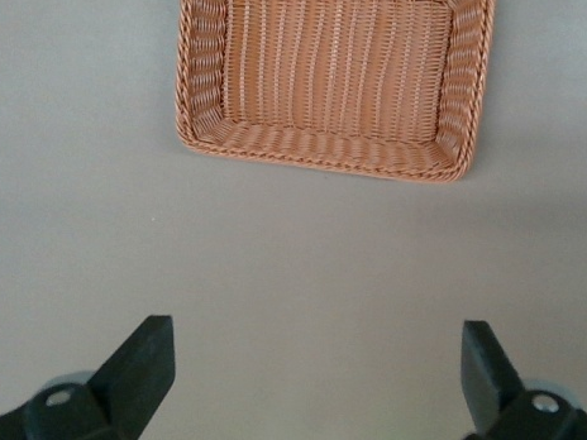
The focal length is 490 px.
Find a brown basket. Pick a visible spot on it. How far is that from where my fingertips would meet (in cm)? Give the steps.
Where the fingertips would meet: at (318, 347), depth: about 16.4 cm
Brown basket: at (338, 58), depth: about 60.3 cm
Forward = object depth - fingertip depth = 60.3 - 16.4 = 43.9 cm
Right of the fingertips: about -0.3 cm
Down from the fingertips: about -19.0 cm
Distance = sqrt(forward^2 + right^2 + down^2) = sqrt(43.9^2 + (-0.3)^2 + (-19.0)^2) = 47.8 cm
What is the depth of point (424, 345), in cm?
66.2
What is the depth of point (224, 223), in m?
0.646
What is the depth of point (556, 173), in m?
0.620
